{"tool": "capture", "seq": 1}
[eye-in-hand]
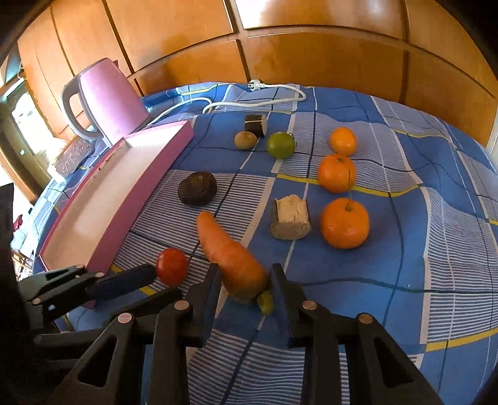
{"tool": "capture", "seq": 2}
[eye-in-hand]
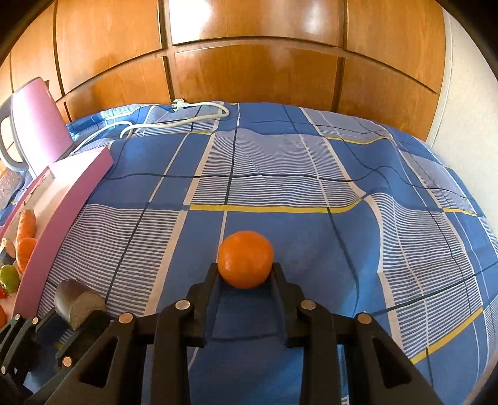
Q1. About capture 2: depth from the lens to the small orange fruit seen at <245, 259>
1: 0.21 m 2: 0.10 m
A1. 2

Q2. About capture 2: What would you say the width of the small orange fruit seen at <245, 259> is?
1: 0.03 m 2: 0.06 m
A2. 1

